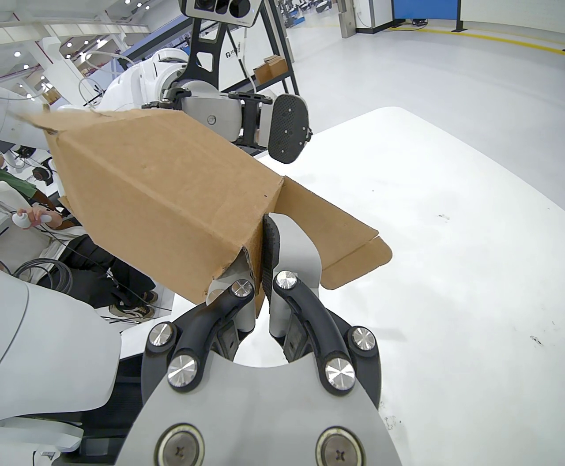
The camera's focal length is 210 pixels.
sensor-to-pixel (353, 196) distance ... 0.387 m
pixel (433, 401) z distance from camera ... 0.181 m
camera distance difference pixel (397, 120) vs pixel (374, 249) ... 0.342 m
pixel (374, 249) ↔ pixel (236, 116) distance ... 0.170 m
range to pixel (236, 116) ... 0.201 m
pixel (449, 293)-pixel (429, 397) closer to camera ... pixel (429, 397)
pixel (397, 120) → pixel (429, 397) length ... 0.529 m
